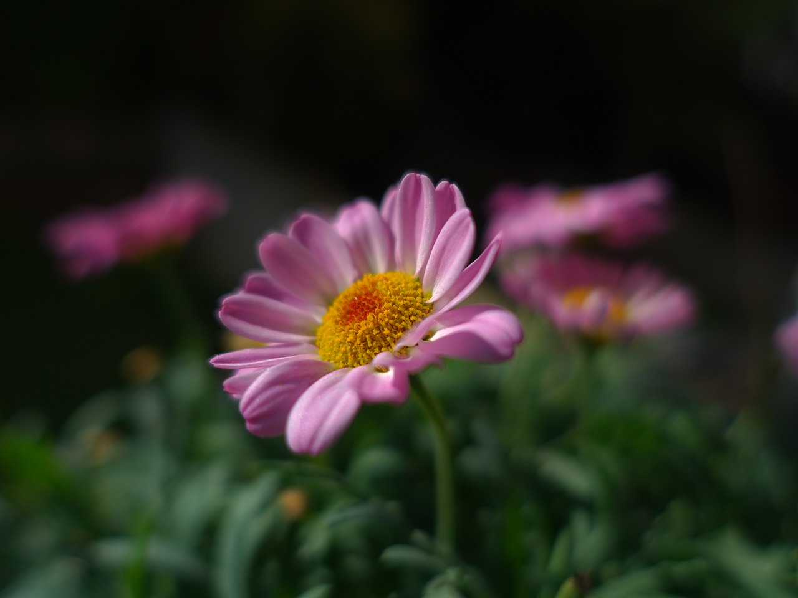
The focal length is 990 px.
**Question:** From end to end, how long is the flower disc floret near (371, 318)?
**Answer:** 1.6 cm.

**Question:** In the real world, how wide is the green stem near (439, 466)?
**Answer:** 0.2 cm.

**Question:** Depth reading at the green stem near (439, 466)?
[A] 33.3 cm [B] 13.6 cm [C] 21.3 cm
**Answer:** B

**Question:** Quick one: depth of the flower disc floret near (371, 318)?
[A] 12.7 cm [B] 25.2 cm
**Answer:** A

